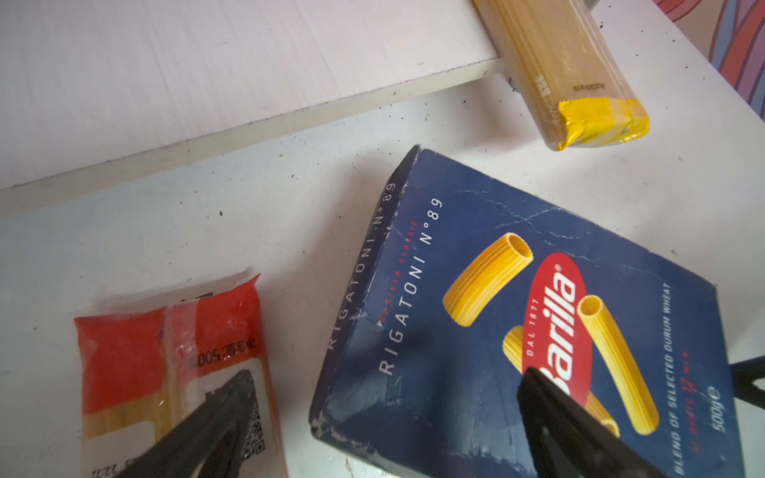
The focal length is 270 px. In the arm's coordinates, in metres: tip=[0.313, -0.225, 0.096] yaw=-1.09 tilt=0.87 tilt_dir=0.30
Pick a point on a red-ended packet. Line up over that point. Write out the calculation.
Red-ended packet: pixel (160, 357)
Going straight down, the gripper lands at: (373, 383)
Gap right in the picture ≈ -0.099 m
Gap up in the picture ≈ 0.010 m
Picture right, in the arm's axes = (cos(yaw), sin(yaw)) = (cos(-1.09), sin(-1.09)) = (0.462, -0.887)
Picture up, in the arm's axes = (-sin(yaw), cos(yaw)) = (0.887, 0.462)
Move = gap right · picture right + gap up · picture up = -0.099 · (0.462, -0.887) + 0.010 · (0.887, 0.462) = (-0.037, 0.092) m
Goal = tip + move = (0.313, -0.225) + (-0.037, 0.092) = (0.276, -0.133) m
Distance to move = √((-0.037)² + 0.092²) = 0.099 m
Already lined up (within 0.02 m)? 0.099 ≥ 0.02, so no
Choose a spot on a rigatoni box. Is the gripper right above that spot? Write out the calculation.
Rigatoni box: pixel (492, 286)
Going straight down, the gripper lands at: (373, 383)
Gap right in the picture ≈ 0.062 m
Gap up in the picture ≈ 0.040 m
Picture right, in the arm's axes = (cos(yaw), sin(yaw)) = (cos(-1.09), sin(-1.09)) = (0.462, -0.887)
Picture up, in the arm's axes = (-sin(yaw), cos(yaw)) = (0.887, 0.462)
Move = gap right · picture right + gap up · picture up = 0.062 · (0.462, -0.887) + 0.040 · (0.887, 0.462) = (0.064, -0.037) m
Goal = tip + move = (0.313, -0.225) + (0.064, -0.037) = (0.377, -0.262) m
Distance to move = √(0.064² + (-0.037)²) = 0.074 m
Lined up (within 0.02 m)? 0.074 ≥ 0.02, so no
